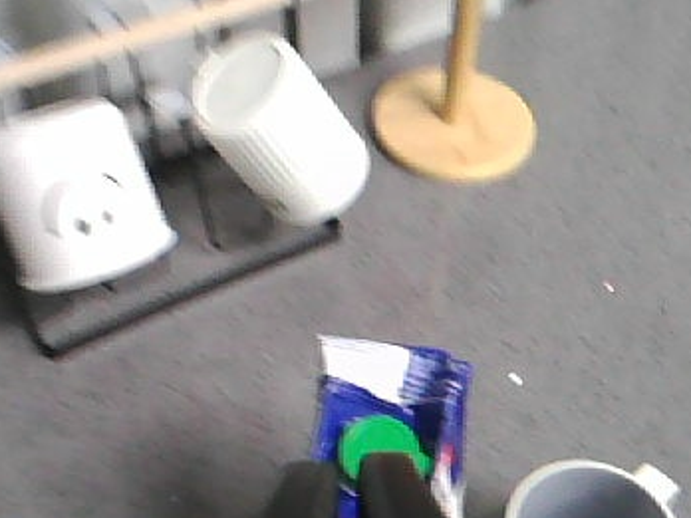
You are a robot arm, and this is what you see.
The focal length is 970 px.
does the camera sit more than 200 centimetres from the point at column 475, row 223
no
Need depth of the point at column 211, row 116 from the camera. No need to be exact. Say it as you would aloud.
fifty-nine centimetres
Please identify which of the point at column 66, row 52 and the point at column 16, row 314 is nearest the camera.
the point at column 66, row 52
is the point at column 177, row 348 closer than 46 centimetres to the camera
no
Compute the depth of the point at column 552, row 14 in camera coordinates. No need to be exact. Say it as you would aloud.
eighty-nine centimetres
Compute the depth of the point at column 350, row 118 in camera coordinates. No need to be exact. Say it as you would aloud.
eighty-two centimetres
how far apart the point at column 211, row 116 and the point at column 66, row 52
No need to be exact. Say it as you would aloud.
nine centimetres
